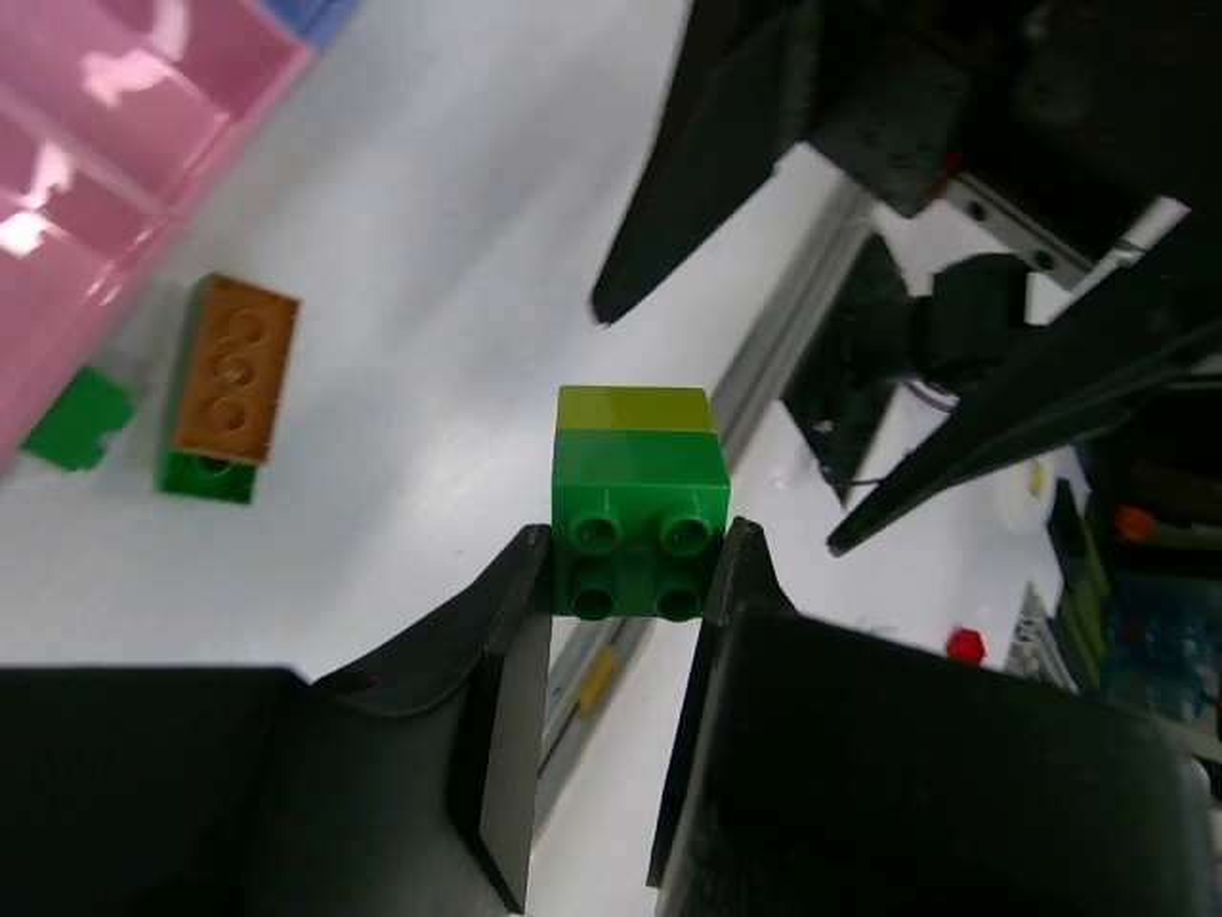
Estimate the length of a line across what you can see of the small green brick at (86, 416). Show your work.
Physical size ≈ 3.2 cm
Edge pixels: (52, 465), (113, 380)
Size in the image = √((113 − 52)² + (465 − 380)²) = 105 px
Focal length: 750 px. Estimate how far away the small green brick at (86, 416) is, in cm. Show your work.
Depth = focal length × physical size / size in the image = 750 × 3.2 / 105 = 22.9 cm
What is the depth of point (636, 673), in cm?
43.7
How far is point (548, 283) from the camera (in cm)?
39.6
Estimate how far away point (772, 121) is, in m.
0.185
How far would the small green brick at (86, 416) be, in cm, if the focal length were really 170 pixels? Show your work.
Depth = focal length × physical size / size in the image = 170 × 3.2 / 105 = 5.2 cm
